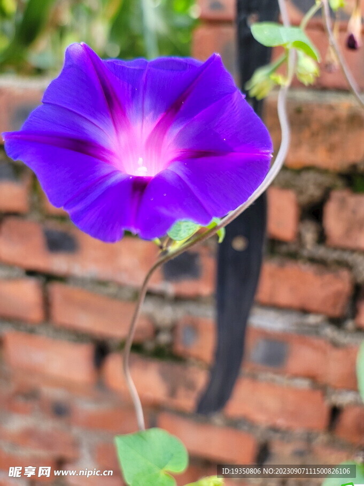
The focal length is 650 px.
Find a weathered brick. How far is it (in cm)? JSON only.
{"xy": [274, 353], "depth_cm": 81.9}
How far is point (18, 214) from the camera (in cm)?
86.1
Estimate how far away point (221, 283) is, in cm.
76.1
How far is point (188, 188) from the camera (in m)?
0.49
